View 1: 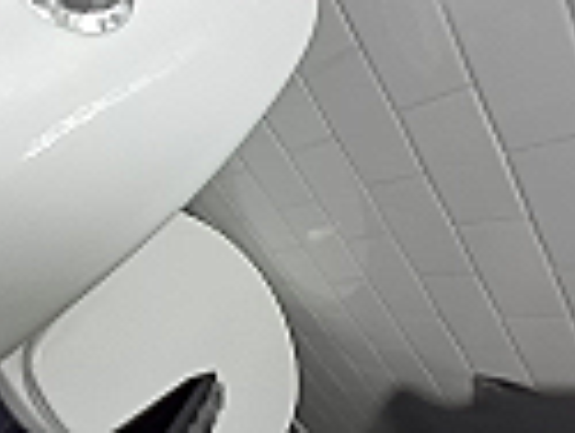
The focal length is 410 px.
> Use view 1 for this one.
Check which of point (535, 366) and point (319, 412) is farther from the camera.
Point (319, 412).
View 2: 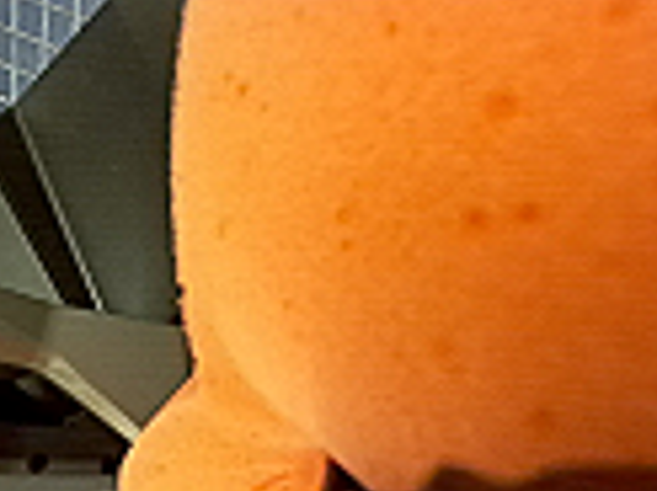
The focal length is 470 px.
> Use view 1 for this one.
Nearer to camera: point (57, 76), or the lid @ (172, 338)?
Point (57, 76).
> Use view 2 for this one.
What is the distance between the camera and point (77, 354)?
22 cm.
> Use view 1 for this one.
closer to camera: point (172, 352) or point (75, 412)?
Point (75, 412).
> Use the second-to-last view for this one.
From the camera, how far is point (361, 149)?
49 cm.
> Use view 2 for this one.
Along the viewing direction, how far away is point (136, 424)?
22 cm.
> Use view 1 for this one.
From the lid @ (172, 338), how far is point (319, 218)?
28 cm.
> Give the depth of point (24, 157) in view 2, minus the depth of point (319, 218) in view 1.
-19 cm.
